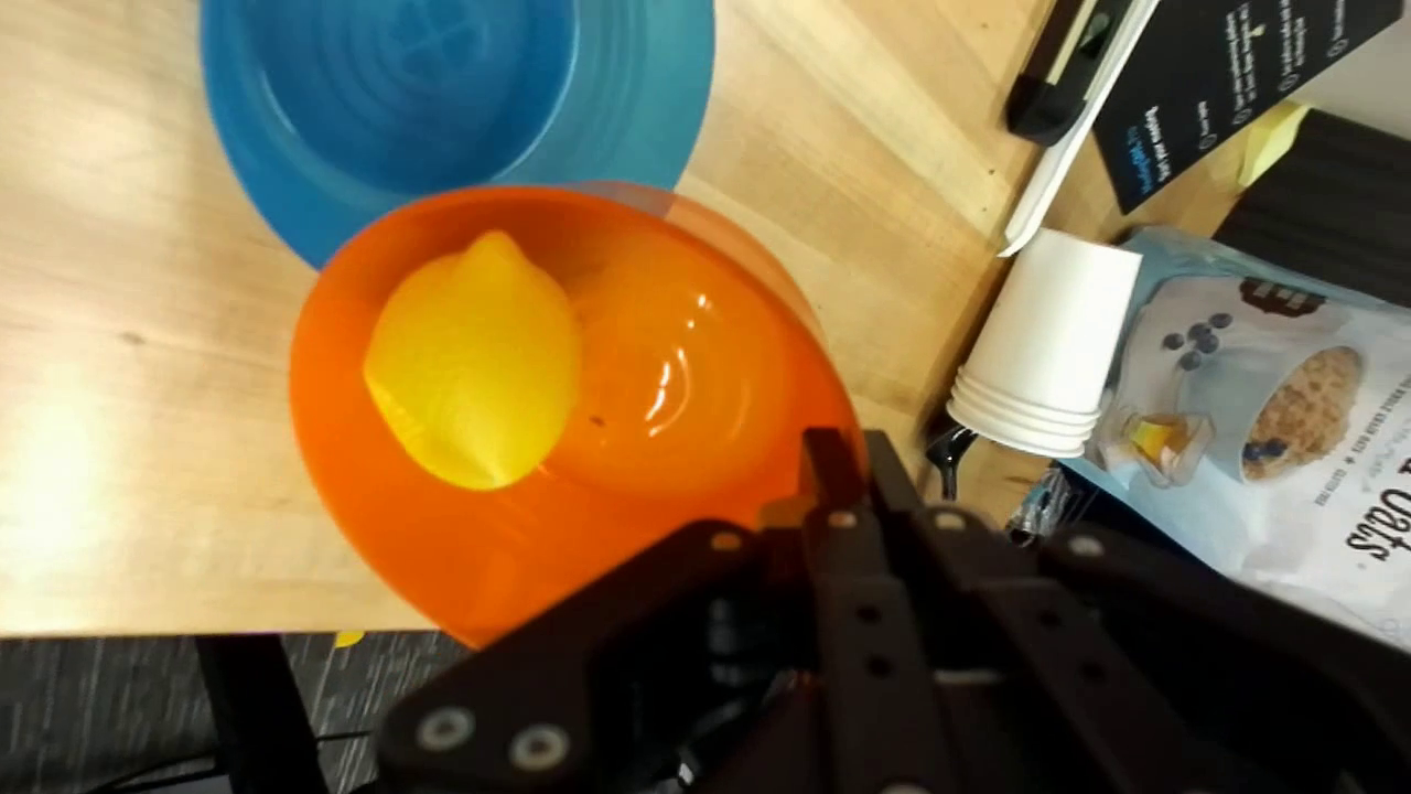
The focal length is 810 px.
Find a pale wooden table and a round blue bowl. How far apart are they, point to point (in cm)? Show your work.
Pale wooden table: at (122, 440), depth ≈ 21.7 cm
Round blue bowl: at (440, 104), depth ≈ 21.7 cm
Gap in the image plane ≈ 12.4 cm
Depth gap = 21.7 - 21.7 = 0.0 cm
Total distance = √(gap in the image plane² + depth gap²) = √(12.4² + 0.0²) = 12.4 cm
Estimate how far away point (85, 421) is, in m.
0.208
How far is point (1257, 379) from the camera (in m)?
0.442
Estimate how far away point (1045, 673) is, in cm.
8.7
